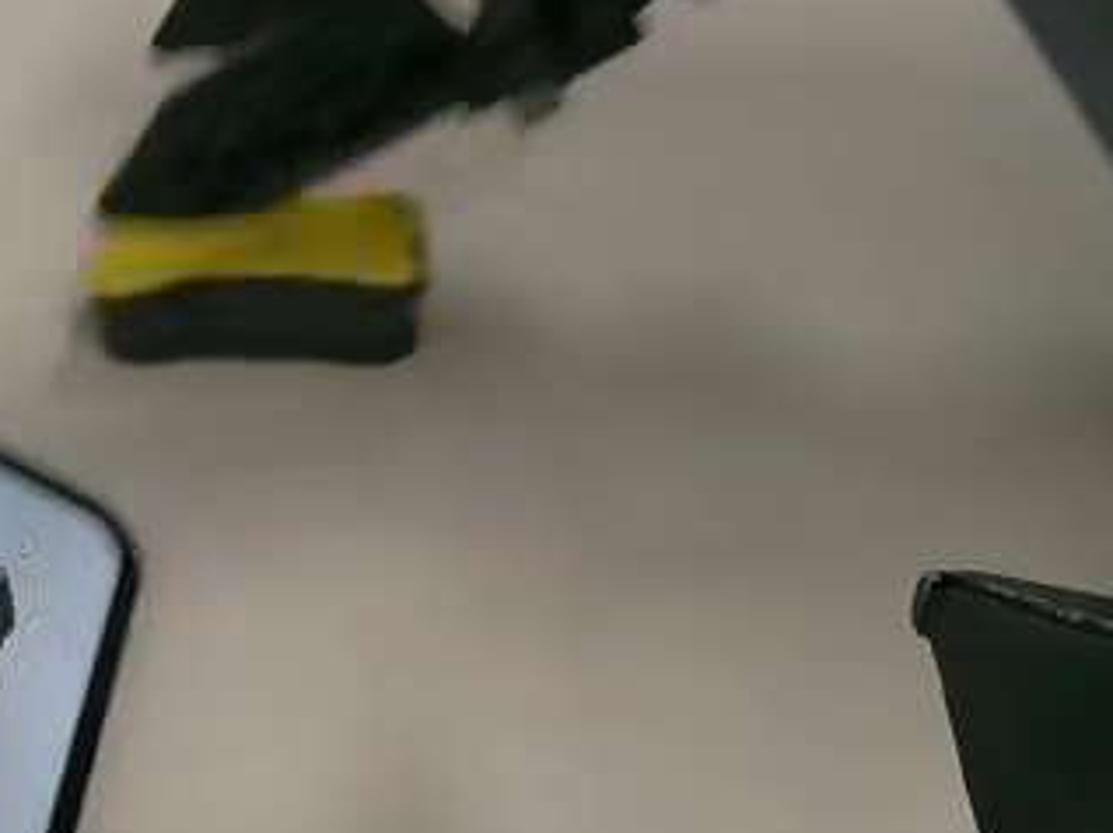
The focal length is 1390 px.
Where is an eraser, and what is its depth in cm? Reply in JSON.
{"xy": [257, 274], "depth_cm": 27.7}
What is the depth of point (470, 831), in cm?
20.3
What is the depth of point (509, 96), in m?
0.249
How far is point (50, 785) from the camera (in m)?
0.214
